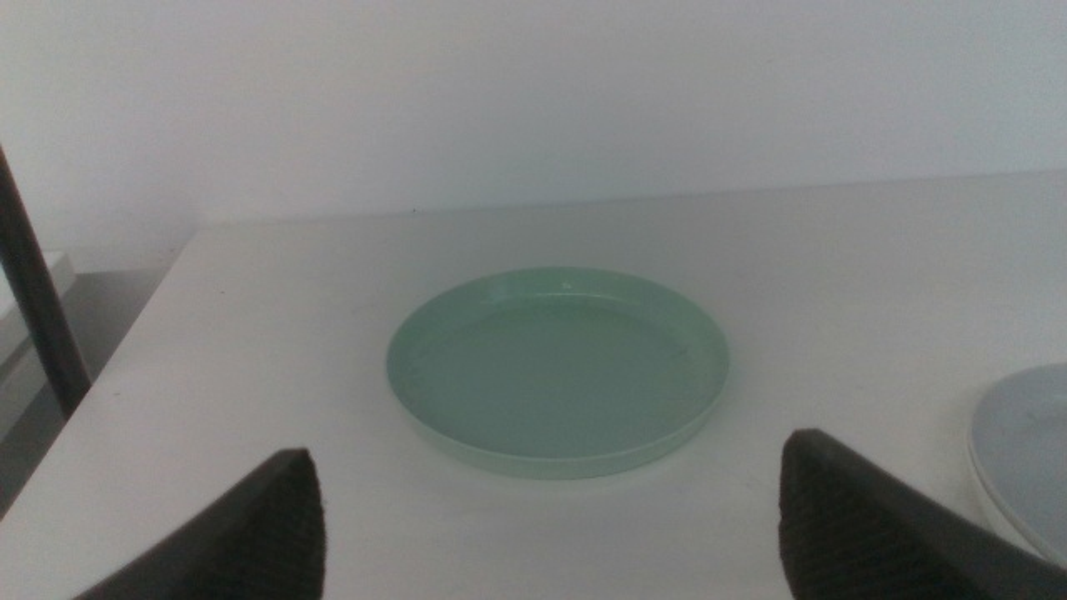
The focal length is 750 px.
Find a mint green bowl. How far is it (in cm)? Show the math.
Position in the image: (559, 370)
Edges: (387, 373), (727, 373)
Apparent size = 727 − 387 = 340 px
Real size ≈ 18.1 cm
Depth = focal length × real size / apparent size = 750 × 18.1 / 340 = 39.9 cm
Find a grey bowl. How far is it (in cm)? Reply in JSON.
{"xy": [1026, 459], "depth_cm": 34.6}
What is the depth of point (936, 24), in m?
0.58
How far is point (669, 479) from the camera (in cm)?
34.7
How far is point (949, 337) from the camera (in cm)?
44.2
